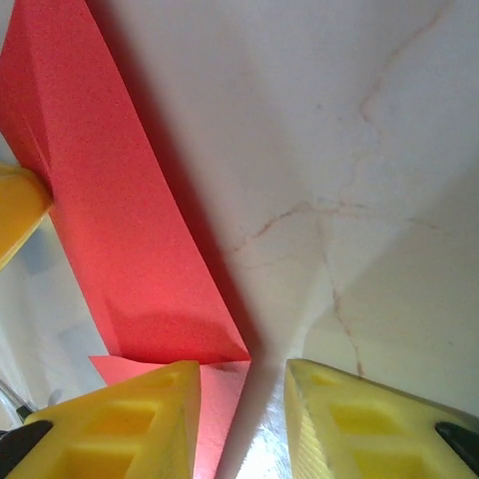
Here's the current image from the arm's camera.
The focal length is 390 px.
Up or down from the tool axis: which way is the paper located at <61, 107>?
up
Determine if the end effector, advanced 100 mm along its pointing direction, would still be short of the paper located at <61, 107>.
no
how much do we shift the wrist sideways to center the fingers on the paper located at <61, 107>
0.053 m to the left
